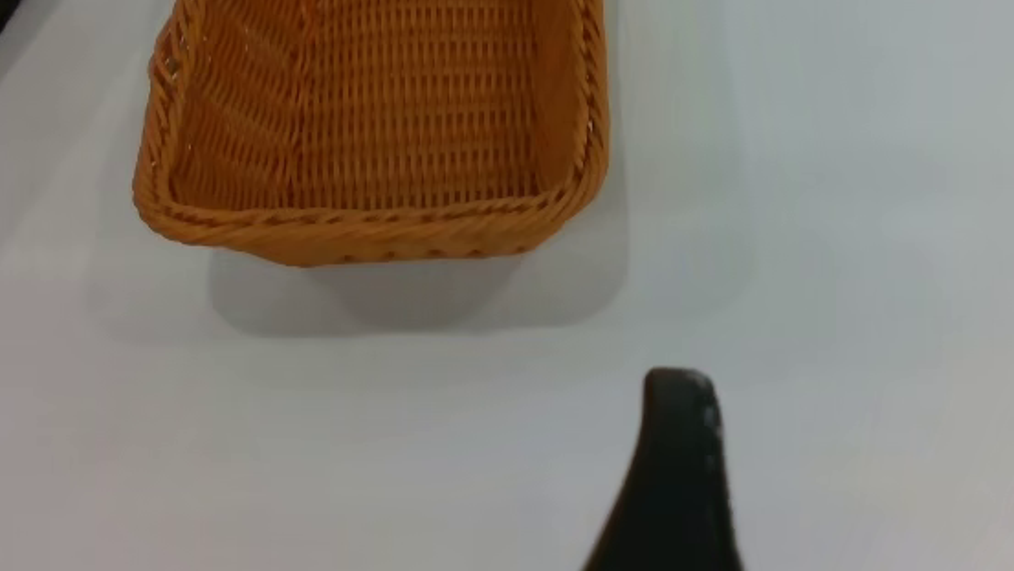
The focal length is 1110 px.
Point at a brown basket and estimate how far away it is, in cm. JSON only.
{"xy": [378, 63], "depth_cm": 58.6}
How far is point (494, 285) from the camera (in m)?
0.521
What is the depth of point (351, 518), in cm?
47.1
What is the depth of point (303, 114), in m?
0.569
